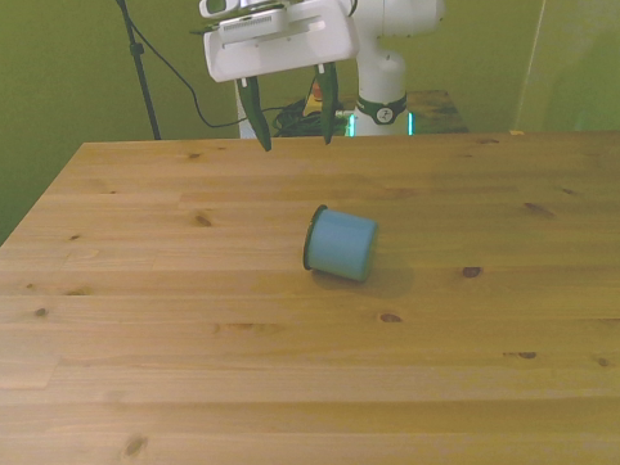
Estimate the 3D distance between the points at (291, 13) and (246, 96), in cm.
12.5
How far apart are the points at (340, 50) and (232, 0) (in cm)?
14.3
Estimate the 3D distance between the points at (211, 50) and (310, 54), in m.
0.137
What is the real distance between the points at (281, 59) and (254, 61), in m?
0.038
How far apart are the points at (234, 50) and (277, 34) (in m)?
0.063
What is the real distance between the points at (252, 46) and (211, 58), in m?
0.062
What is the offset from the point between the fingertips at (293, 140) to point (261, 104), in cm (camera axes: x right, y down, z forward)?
-4.3, -4.9, 0.9
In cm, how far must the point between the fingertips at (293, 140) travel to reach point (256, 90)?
8.2
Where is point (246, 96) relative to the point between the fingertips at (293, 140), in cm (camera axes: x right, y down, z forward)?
-6.2, -5.7, -0.3
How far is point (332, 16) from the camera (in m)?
0.577
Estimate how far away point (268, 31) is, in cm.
61.6
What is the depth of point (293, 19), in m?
0.599
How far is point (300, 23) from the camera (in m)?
0.597
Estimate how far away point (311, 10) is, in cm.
58.5
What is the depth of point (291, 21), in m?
0.600
